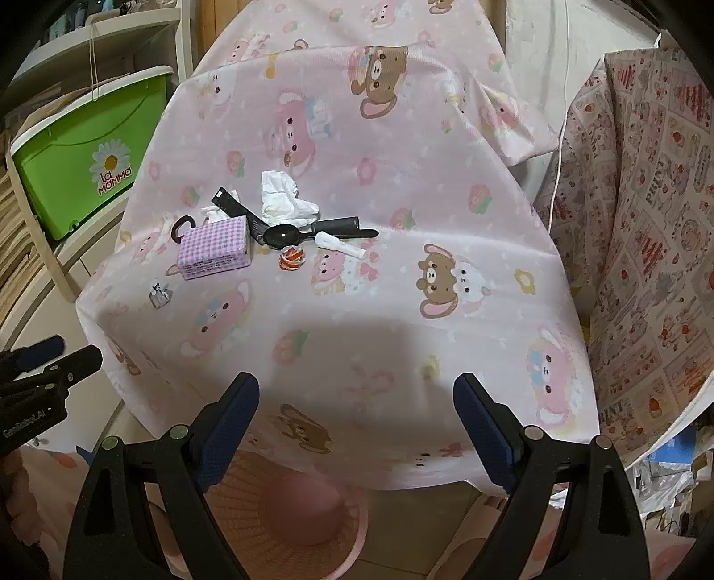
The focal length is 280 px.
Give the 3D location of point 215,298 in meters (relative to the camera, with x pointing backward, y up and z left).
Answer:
(-0.217, 0.001, 0.122)

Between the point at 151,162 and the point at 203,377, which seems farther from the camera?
the point at 151,162

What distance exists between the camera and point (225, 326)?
7.71 inches

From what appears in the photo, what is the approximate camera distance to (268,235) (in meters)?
0.26

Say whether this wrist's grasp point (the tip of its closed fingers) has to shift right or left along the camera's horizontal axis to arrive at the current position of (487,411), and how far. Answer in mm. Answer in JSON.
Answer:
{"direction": "right", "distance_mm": 44}

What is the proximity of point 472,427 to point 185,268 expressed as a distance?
0.837 ft

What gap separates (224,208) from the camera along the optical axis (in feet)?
0.91

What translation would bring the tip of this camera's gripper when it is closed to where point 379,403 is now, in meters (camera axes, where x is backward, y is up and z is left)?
(-0.026, -0.025, -0.013)

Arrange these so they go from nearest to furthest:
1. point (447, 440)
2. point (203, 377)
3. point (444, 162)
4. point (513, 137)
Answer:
point (447, 440), point (203, 377), point (444, 162), point (513, 137)

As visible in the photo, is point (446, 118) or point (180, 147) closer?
point (446, 118)

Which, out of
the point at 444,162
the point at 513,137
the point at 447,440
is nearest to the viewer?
the point at 447,440

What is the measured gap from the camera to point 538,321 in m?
0.19

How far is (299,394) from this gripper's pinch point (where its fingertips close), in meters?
0.05

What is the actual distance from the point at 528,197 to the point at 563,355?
0.33 metres

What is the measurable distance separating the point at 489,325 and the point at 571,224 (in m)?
0.30

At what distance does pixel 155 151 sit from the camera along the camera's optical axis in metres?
0.22

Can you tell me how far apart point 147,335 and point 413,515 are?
516mm

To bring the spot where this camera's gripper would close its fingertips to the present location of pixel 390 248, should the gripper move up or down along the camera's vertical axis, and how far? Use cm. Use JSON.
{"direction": "up", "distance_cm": 8.6}

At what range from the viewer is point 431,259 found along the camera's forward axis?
0.25m

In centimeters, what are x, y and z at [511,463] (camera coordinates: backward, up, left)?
(-5.9, -4.7, -4.5)

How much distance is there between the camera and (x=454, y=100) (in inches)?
6.94

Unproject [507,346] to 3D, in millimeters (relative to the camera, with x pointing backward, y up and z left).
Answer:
(-179, -34, -112)

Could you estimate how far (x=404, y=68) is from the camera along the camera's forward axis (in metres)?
0.17

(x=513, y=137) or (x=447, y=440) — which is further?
(x=513, y=137)

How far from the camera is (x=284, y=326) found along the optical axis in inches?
7.72

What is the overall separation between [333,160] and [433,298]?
16.1 centimetres
